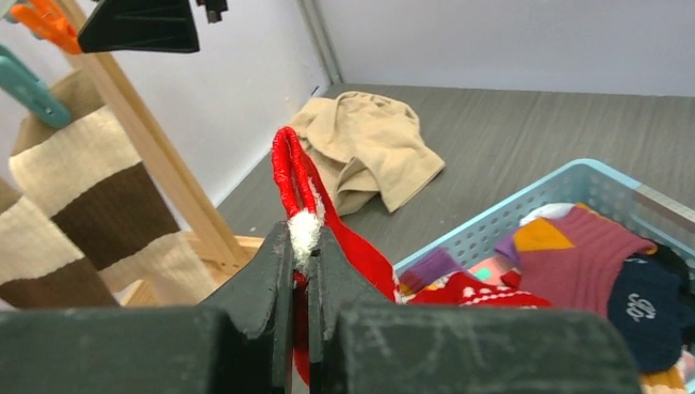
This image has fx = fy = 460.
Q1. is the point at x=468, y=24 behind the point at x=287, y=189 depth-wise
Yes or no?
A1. yes

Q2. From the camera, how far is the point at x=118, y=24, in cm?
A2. 27.6 cm

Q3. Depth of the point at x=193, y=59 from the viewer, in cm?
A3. 70.7 cm

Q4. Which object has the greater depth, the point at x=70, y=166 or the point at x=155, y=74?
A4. the point at x=155, y=74

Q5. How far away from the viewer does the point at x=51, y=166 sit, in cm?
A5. 27.5 cm

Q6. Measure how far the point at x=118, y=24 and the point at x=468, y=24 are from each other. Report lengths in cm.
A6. 60.2 cm

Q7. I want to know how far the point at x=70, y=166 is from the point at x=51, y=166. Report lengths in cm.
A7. 1.1 cm

